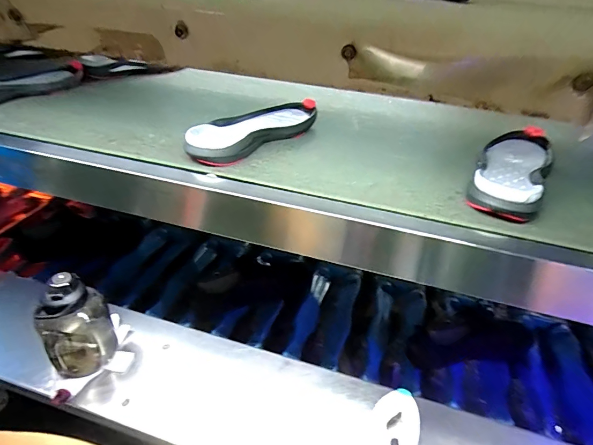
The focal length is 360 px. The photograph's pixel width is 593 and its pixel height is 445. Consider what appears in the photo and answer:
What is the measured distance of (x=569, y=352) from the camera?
93.5 cm

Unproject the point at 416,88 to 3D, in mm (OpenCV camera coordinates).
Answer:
(108, -120, 327)

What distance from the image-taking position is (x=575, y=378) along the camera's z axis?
90.1cm

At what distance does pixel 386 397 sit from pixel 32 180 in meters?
0.791

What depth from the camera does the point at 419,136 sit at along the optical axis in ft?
2.643

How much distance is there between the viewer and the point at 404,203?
60.8 centimetres

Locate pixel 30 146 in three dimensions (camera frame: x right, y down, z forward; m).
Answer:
(-0.486, -0.140, 0.666)

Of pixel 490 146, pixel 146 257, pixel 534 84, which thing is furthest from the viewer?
pixel 146 257

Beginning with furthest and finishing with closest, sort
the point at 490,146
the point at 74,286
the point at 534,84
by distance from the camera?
the point at 490,146 > the point at 74,286 > the point at 534,84

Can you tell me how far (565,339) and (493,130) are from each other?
0.607m

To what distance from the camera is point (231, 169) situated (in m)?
0.664

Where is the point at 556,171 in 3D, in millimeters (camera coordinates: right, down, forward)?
(497, -98, 696)

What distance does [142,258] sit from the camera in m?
1.107

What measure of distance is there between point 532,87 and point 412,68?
97 mm

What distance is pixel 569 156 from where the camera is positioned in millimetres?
740

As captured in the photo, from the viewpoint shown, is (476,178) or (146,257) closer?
(476,178)

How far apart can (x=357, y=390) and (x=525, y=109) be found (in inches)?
25.46

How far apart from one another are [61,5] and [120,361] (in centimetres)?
67.5

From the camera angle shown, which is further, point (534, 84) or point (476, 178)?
point (476, 178)

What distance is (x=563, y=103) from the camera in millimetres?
297

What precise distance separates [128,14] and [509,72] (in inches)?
13.24

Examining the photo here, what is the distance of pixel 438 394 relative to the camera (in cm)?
93.2

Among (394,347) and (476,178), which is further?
(394,347)
